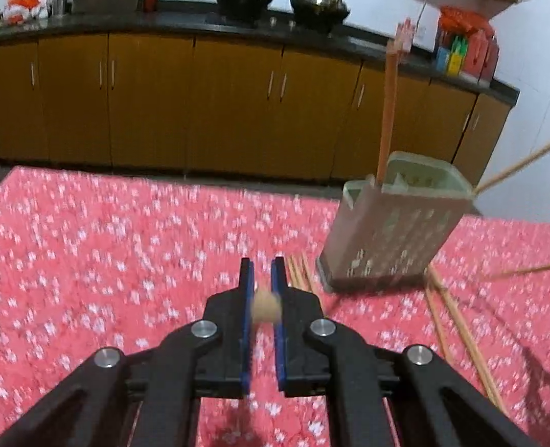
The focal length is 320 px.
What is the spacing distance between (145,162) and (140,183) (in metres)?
1.125

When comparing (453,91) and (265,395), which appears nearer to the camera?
(265,395)

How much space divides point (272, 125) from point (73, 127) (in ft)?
3.168

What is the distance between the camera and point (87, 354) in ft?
0.712

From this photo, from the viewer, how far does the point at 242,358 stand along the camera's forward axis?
0.245ft

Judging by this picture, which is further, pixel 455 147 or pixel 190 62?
pixel 455 147

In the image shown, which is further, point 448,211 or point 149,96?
point 149,96

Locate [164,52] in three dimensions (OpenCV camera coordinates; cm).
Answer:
(-45.6, -69.8, 109.6)

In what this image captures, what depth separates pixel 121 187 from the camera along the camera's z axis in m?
0.394

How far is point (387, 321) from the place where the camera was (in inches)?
12.41

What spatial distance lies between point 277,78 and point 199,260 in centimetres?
114.4

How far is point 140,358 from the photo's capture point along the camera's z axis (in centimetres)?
7.2

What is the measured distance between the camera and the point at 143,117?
126.8 cm

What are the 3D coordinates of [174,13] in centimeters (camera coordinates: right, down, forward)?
(-53.9, -111.8, 134.2)

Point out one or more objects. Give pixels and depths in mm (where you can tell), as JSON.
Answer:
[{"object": "wooden chopstick", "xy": [266, 307]}, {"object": "perforated grey-green utensil holder", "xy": [396, 236], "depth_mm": 290}, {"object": "red flowered tablecloth", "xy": [85, 266], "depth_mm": 285}, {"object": "upright orange stick", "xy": [386, 113], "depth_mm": 186}]

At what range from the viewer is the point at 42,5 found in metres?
1.128

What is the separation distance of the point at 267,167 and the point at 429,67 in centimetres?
105.8

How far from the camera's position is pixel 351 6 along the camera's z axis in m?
1.531
